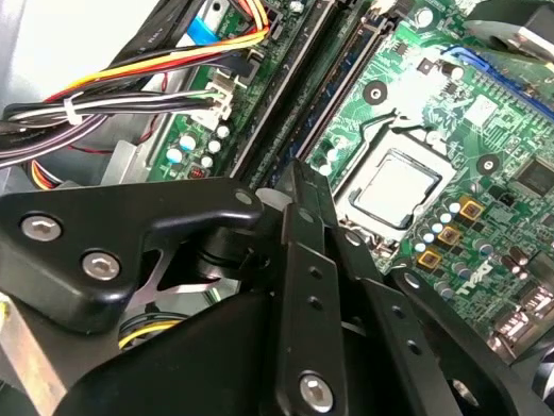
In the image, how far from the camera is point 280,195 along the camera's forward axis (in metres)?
0.142

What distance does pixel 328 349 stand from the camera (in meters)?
0.074

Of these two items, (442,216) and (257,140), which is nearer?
(257,140)

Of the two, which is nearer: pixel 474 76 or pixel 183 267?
pixel 183 267

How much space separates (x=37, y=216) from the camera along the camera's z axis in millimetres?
76

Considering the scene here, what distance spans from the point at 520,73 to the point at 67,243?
17.3 centimetres

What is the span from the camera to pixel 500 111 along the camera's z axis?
214mm

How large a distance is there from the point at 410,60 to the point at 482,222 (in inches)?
4.13

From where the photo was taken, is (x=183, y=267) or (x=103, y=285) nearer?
(x=103, y=285)

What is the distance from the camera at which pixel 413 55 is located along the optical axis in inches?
7.91

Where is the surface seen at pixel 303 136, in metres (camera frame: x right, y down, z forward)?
(0.013, -0.035, 0.210)

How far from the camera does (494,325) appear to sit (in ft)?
0.903

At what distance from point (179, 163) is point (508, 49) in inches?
6.13

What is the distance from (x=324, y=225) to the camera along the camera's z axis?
13.3cm

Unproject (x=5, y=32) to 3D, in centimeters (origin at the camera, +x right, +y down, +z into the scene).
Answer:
(-13.6, -8.8, 20.8)

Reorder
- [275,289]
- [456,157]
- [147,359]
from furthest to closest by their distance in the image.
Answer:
1. [456,157]
2. [275,289]
3. [147,359]

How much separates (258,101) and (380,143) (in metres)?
0.065

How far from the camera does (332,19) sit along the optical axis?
0.611ft

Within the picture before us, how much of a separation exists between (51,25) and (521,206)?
0.269 meters

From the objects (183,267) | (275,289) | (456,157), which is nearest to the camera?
(275,289)

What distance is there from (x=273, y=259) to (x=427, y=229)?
15.7 cm

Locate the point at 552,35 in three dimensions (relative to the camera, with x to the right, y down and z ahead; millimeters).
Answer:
(87, -54, 133)

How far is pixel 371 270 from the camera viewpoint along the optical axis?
0.117 meters
